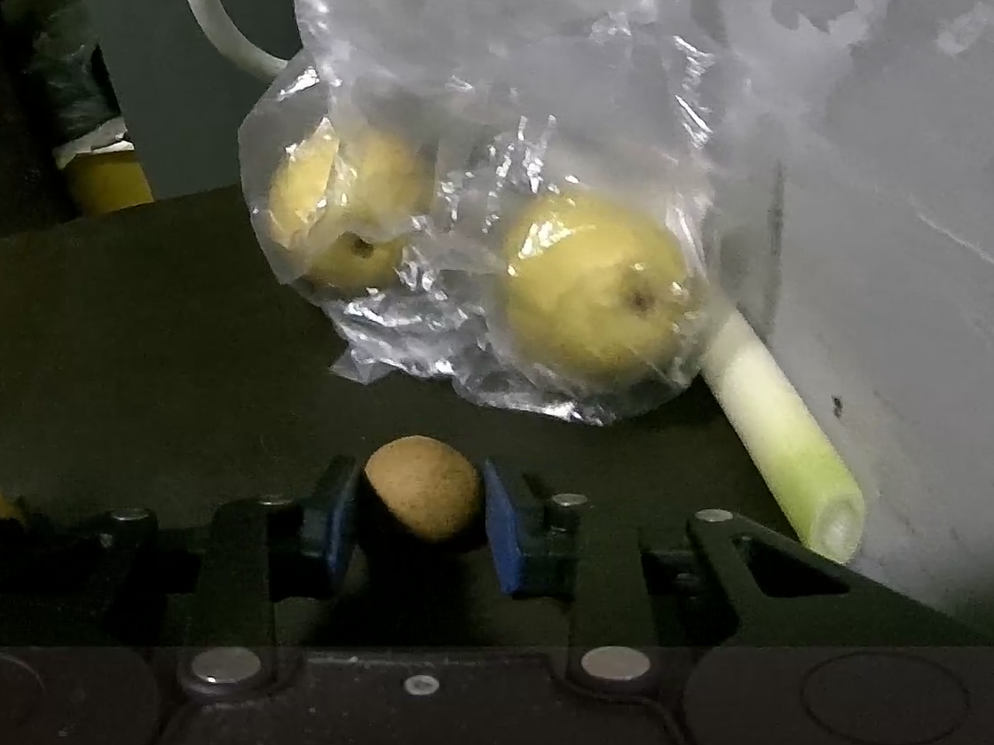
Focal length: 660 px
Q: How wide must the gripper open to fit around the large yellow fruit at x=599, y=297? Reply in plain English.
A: I'd put it at 5 cm.
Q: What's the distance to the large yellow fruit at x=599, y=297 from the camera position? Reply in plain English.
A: Roughly 16 cm from the viewpoint.
